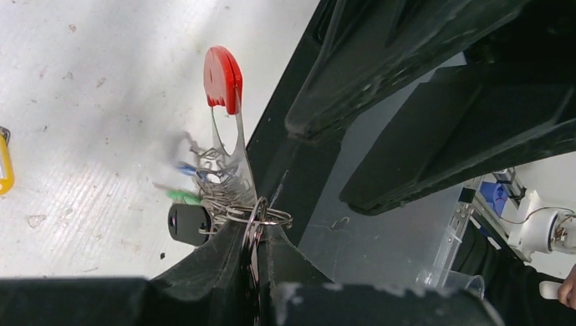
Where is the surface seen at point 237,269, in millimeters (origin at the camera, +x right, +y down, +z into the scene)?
(-13, 27, 89)

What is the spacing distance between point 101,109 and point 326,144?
273 millimetres

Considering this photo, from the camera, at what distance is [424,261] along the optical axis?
68.8 centimetres

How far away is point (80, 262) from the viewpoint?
298 millimetres

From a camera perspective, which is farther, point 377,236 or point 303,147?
point 377,236

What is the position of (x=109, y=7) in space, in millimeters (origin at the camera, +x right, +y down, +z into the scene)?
(-147, -127, 291)

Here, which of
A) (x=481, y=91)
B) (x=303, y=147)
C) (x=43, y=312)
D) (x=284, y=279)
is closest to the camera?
(x=43, y=312)

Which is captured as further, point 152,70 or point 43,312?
point 152,70

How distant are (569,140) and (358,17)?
2.96 inches

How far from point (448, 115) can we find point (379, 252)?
0.490 meters

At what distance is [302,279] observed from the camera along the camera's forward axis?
0.077 m

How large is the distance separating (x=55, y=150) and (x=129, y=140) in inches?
2.29

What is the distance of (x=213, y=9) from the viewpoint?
35.1 cm

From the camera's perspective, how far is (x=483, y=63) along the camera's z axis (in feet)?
0.469

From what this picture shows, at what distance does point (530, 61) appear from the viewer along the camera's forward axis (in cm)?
13.2

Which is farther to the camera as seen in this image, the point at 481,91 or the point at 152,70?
the point at 152,70

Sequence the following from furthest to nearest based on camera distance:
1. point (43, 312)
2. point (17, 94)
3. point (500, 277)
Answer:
point (500, 277), point (17, 94), point (43, 312)

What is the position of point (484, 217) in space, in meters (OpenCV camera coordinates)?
(0.421, 0.118, 0.791)

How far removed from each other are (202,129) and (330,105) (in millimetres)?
274

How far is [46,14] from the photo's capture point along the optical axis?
0.865 feet

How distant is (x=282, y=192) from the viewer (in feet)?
1.434

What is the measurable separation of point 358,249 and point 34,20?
0.476 m

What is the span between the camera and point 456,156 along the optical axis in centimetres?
11.9
